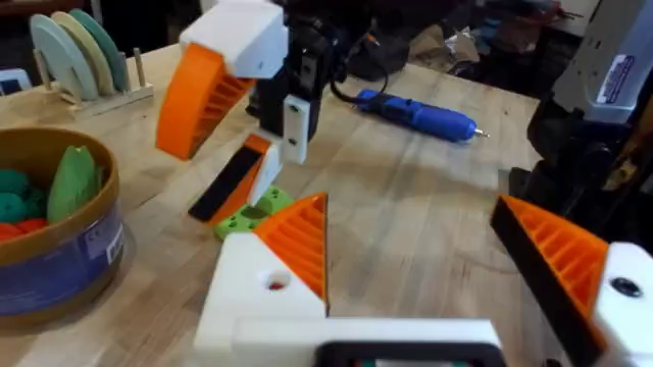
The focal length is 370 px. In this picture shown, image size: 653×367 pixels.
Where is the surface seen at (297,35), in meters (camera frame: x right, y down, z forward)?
(-0.017, -0.099, 0.241)

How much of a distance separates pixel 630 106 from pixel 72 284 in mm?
496

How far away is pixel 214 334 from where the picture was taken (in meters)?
0.094

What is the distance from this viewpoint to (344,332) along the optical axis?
8.9 centimetres

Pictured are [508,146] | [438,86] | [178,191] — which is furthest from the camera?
[438,86]

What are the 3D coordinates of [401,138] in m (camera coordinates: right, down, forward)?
(0.128, -0.080, 0.608)

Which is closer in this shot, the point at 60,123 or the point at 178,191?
the point at 178,191

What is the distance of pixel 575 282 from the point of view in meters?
0.118

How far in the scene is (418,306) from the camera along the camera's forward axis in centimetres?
34.5

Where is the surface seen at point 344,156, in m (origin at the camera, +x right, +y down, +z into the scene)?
(0.030, -0.044, 0.537)

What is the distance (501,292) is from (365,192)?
0.189 meters

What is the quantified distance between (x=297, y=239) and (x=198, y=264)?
0.792ft

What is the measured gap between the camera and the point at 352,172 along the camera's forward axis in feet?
1.660

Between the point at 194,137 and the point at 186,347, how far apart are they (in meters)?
0.173

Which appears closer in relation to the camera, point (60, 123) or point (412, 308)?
point (412, 308)

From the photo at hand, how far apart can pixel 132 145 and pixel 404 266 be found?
0.370 m

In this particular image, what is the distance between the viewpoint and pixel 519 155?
24.40 inches

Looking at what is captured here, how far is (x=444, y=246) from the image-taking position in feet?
1.363

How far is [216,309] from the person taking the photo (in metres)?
0.102

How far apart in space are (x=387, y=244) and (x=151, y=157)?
12.11 inches

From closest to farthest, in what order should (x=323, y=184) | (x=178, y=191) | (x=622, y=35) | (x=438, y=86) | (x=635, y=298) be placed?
1. (x=635, y=298)
2. (x=622, y=35)
3. (x=178, y=191)
4. (x=323, y=184)
5. (x=438, y=86)

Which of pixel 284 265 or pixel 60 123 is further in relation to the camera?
pixel 60 123

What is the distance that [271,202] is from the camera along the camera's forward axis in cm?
39.8
